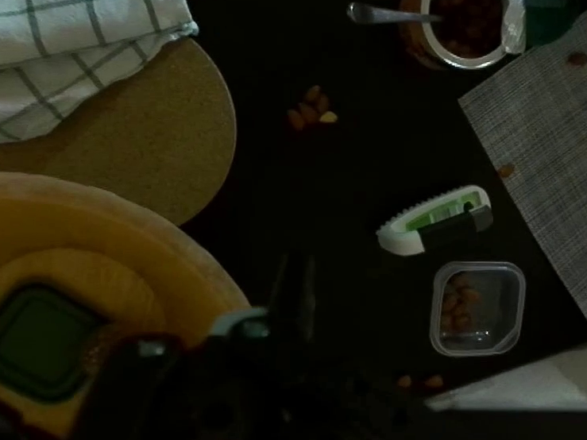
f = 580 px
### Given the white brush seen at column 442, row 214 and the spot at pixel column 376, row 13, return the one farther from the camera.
The white brush seen at column 442, row 214

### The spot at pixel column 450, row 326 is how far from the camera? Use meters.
0.554 m

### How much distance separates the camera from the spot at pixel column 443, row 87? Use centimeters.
50.7 cm

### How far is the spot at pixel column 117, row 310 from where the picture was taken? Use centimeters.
48.8 cm

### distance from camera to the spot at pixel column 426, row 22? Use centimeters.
43.2 cm

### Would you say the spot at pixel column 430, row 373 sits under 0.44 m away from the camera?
Nope

